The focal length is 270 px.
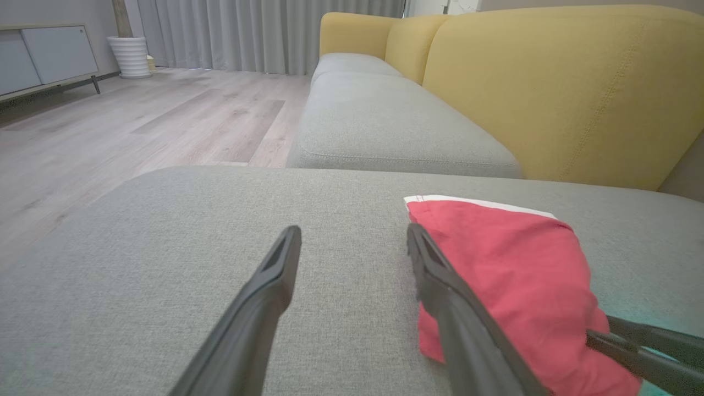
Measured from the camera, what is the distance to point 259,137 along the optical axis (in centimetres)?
154.8

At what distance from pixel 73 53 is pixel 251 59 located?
185.6 centimetres

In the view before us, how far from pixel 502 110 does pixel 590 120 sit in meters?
0.28

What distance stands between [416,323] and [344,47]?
284.5cm

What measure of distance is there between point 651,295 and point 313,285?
32.0cm

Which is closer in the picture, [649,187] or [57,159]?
[649,187]

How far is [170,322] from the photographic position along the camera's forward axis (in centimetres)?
19.7

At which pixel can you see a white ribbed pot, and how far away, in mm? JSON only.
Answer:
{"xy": [131, 54], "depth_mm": 2488}

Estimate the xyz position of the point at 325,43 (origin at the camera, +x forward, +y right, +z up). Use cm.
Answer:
(252.4, -24.6, 158.8)

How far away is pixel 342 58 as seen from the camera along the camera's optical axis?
211.6 cm

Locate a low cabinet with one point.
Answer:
(43,54)

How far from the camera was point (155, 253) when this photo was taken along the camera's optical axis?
0.25 m

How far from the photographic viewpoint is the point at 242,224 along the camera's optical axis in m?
0.29

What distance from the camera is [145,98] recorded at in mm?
2029

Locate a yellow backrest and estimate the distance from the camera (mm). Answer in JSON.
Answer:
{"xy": [550, 82], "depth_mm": 619}

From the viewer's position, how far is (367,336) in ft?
0.65

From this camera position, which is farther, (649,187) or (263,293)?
(649,187)

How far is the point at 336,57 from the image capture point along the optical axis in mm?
2106

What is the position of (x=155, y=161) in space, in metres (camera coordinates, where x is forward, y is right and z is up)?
(1.196, -0.887, 0.222)
